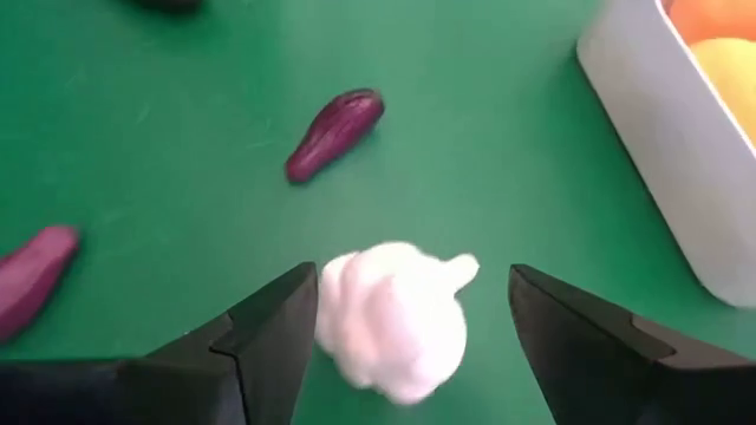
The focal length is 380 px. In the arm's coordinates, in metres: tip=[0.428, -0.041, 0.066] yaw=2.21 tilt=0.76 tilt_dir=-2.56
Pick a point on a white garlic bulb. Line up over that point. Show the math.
White garlic bulb: at (396, 319)
Spot straight below the gripper: (411, 288)
Offset right in the image: about -0.005 m
Offset up in the image: about -0.010 m
Image right, in the arm's axes = (cos(yaw), sin(yaw)) = (cos(2.21), sin(2.21)) = (-0.597, 0.803)
Image up, in the arm's axes = (-sin(yaw), cos(yaw)) = (-0.803, -0.597)
Move = offset right * image right + offset up * image up = -0.005 * (-0.597, 0.803) + (-0.010) * (-0.803, -0.597) = (0.011, 0.002) m
New position = tip + move = (0.428, -0.041) + (0.011, 0.002) = (0.439, -0.039) m
Length of the move = sqrt(0.011^2 + 0.002^2) = 0.011 m
Already lined up (within 0.02 m)? 0.011 < 0.02, so yes
